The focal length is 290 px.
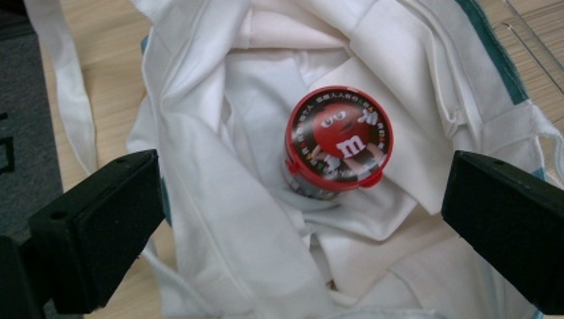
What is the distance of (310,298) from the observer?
0.519 feet

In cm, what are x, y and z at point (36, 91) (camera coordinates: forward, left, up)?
(97.3, 83.5, 23.4)

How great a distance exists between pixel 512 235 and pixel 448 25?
20.7cm

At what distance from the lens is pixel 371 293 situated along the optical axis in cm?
17.7

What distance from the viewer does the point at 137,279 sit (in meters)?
0.22

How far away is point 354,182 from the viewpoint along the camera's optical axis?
0.546 feet

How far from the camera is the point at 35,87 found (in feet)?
3.21

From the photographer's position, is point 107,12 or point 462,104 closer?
point 462,104

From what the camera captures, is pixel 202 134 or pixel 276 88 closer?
pixel 202 134

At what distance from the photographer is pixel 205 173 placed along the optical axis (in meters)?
0.18

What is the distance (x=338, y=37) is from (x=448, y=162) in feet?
0.47

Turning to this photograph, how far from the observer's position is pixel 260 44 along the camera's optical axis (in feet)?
0.84

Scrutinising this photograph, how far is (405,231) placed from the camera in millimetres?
224

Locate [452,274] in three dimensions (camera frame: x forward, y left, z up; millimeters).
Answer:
(169, -101, -68)

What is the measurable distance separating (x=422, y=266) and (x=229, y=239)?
11.8 cm

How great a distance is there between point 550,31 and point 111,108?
17.79 inches

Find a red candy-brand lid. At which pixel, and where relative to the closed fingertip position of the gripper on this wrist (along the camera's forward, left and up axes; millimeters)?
(339, 141), offset (57, -24, 13)

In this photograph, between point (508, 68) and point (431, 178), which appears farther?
point (431, 178)
